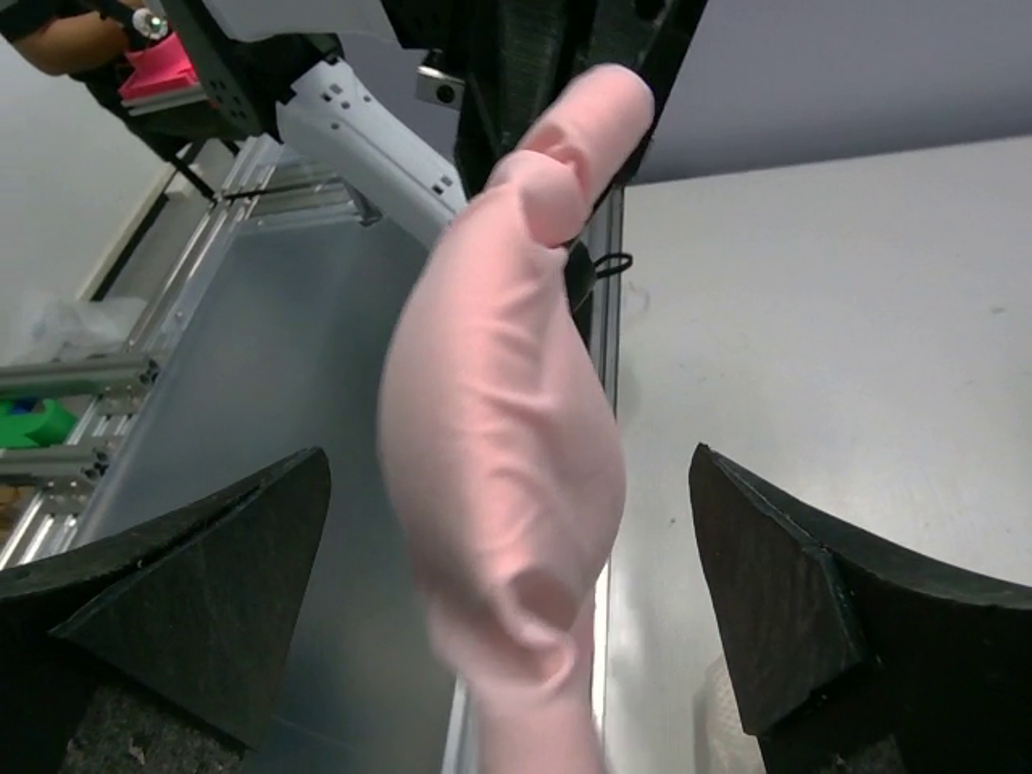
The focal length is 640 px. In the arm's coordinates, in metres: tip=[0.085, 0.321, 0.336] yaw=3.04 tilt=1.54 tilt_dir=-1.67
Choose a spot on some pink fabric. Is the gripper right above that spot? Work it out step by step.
Pink fabric: pixel (500, 442)
Spot straight below the gripper: (645, 725)
Error right in the picture ≈ 0.014 m, after correcting for the viewing angle (in raw pixels, the point is left of the landing spot)
Error up in the picture ≈ -0.028 m, after correcting for the viewing angle (in raw pixels, the point is above the landing spot)
Picture right, in the arm's axes = (cos(yaw), sin(yaw)) = (cos(3.04), sin(3.04)) = (-0.995, 0.101)
Picture up, in the arm's axes = (-sin(yaw), cos(yaw)) = (-0.101, -0.995)
Move = error right × picture right + error up × picture up = 0.014 × (-0.995, 0.101) + (-0.028) × (-0.101, -0.995) = (-0.011, 0.029) m
Target = tip + move = (0.085, 0.321) + (-0.011, 0.029) = (0.074, 0.350) m
Distance to move = √((-0.011)² + 0.029²) = 0.031 m
Lined up (within 0.02 m)? 0.031 ≥ 0.02, so no
